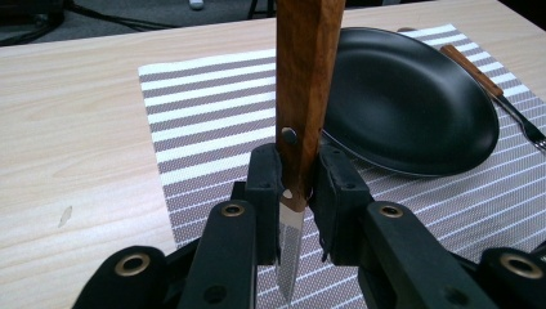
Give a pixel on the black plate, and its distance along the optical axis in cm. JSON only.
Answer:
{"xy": [411, 103], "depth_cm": 30.3}

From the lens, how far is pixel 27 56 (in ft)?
0.95

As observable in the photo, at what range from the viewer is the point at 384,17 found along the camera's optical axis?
422 millimetres

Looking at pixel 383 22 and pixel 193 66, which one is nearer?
pixel 193 66

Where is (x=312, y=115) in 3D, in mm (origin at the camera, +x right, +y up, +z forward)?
(11, 11, 80)

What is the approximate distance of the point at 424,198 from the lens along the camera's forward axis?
24.4cm

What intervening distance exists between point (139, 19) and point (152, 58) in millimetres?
1357

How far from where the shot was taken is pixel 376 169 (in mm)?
256

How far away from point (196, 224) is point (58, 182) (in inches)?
4.49

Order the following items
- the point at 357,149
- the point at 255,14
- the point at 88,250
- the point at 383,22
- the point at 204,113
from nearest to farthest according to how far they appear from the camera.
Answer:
the point at 88,250, the point at 357,149, the point at 204,113, the point at 383,22, the point at 255,14

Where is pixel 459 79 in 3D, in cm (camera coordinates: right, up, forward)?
(21.0, 8.5, 31.3)

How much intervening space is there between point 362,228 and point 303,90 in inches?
1.60

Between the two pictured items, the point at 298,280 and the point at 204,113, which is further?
the point at 204,113

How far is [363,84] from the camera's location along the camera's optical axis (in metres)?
0.31

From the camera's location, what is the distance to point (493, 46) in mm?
407

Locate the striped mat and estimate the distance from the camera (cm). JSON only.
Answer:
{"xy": [206, 129], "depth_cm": 26.0}

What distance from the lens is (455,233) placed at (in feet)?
0.75

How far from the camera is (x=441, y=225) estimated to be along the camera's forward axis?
0.23 metres

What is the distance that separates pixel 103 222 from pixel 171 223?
49 millimetres
